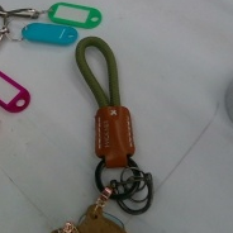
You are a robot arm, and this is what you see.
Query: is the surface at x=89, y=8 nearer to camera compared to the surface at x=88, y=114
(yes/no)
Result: no
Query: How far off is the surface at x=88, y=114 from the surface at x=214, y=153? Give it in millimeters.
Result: About 85 mm, straight-line.
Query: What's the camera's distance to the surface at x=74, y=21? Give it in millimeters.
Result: That's 229 mm.
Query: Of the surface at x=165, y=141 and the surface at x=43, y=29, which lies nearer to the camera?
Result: The surface at x=165, y=141 is nearer the lens.
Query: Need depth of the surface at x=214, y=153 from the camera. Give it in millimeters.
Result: The depth is 180 mm.
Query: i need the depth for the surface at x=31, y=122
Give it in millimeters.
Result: Estimated at 191 mm.
